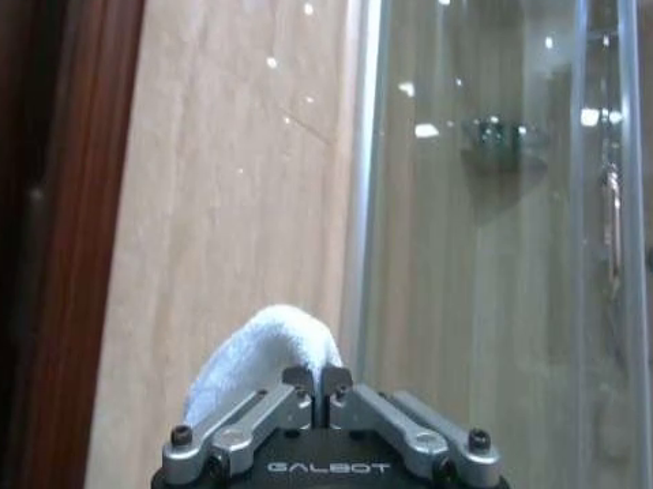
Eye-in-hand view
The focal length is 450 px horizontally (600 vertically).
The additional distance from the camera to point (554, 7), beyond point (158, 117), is 23.6 cm.
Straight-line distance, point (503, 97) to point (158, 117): 58.6 cm.
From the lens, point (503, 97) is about 80.0 cm away.
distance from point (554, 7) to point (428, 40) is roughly 22.1 cm
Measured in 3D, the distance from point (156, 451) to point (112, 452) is 5.7 cm.
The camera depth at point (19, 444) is 39.8 cm.
